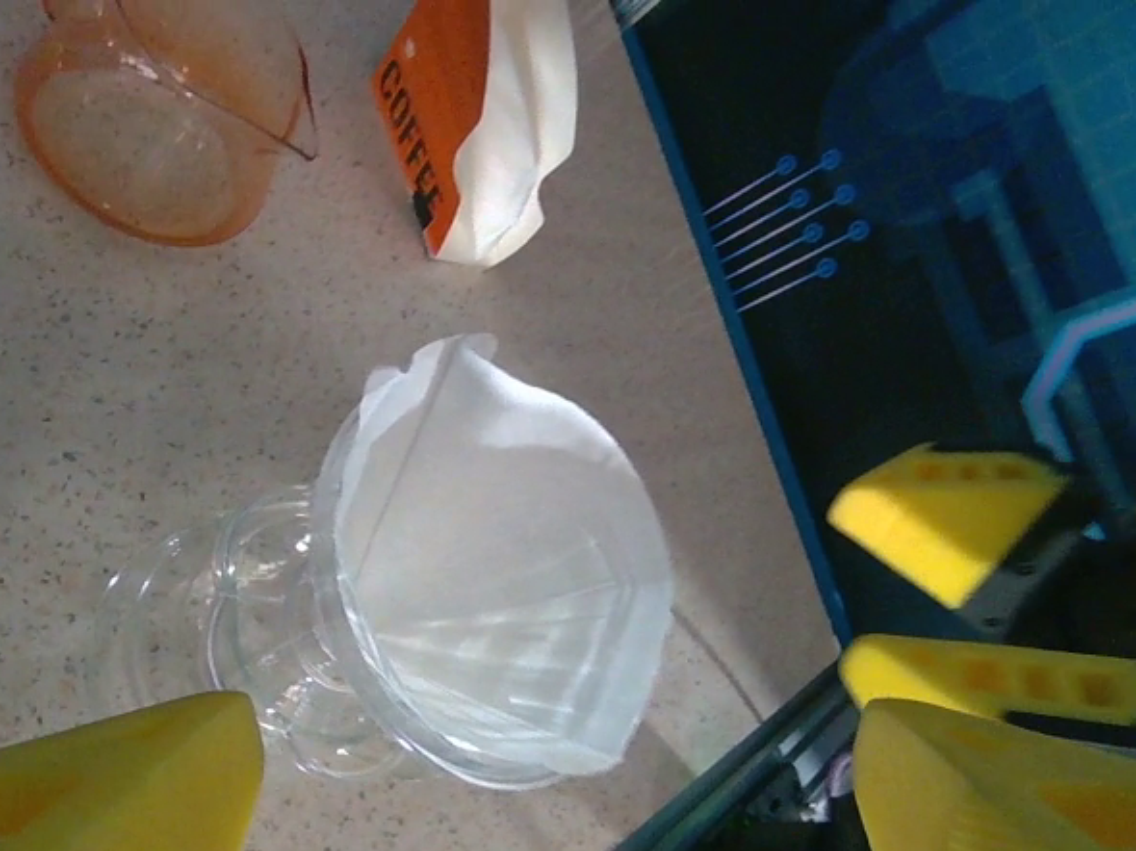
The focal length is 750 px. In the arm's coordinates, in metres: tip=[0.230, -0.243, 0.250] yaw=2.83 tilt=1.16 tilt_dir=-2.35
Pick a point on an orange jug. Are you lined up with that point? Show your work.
Orange jug: at (151, 116)
Spot straight below the gripper: (30, 801)
Gap right in the picture ≈ -0.038 m, ignoring height (the point only appears right of the landing spot because of the viewpoint)
Gap up in the picture ≈ 0.294 m
Picture right, in the arm's axes = (cos(yaw), sin(yaw)) = (cos(2.83), sin(2.83)) = (-0.952, 0.307)
Picture up, in the arm's axes = (-sin(yaw), cos(yaw)) = (-0.307, -0.952)
Move = gap right * picture right + gap up * picture up = -0.038 * (-0.952, 0.307) + 0.294 * (-0.307, -0.952) = (-0.054, -0.292) m
Target = tip + move = (0.230, -0.243) + (-0.054, -0.292) = (0.176, -0.535) m
Distance to move = sqrt((-0.054)^2 + (-0.292)^2) = 0.297 m
Lined up (within 0.02 m)? 0.297 >= 0.02, so no
